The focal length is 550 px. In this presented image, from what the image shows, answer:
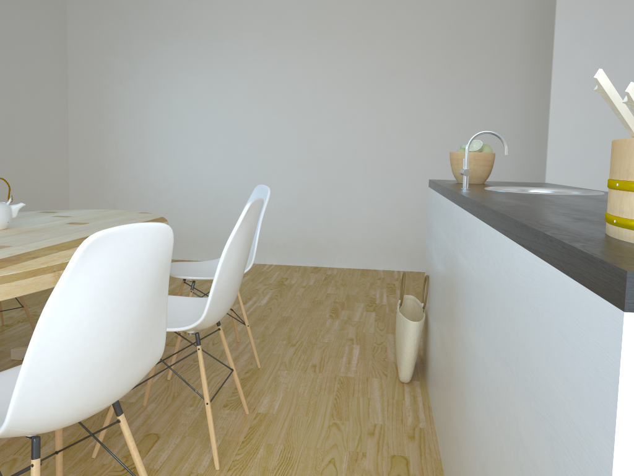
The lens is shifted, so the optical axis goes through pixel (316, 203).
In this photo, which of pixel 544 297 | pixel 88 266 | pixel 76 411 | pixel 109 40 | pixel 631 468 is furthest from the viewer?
pixel 109 40

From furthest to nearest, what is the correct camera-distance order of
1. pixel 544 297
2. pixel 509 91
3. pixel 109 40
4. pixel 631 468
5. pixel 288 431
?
pixel 109 40 → pixel 509 91 → pixel 288 431 → pixel 544 297 → pixel 631 468

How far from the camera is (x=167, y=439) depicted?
6.65 feet

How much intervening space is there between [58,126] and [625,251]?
18.2 feet

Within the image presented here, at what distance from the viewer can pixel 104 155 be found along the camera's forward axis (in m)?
5.46

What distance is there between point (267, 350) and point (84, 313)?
1.96 meters

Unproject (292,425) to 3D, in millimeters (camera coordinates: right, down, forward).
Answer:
(-96, 871, 2152)

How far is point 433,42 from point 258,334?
10.4 feet

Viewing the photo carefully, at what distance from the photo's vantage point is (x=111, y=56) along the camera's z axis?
5.37 metres

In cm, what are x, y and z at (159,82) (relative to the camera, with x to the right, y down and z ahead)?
(-153, -117, 533)

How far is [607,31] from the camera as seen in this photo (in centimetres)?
354

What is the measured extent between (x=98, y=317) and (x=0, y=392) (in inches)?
17.5

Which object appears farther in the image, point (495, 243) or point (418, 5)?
point (418, 5)

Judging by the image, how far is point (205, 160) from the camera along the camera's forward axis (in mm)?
5340

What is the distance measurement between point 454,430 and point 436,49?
4.00 m

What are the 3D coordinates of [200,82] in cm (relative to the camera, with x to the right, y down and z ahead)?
(-112, -117, 528)

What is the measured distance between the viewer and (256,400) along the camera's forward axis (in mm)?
2368

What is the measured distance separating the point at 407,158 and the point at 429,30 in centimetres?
118

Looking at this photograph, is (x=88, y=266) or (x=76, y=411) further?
(x=76, y=411)

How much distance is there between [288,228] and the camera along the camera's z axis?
5.29 metres

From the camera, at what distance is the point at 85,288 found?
3.58 ft

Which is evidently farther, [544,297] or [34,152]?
[34,152]

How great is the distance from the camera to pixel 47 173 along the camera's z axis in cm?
517
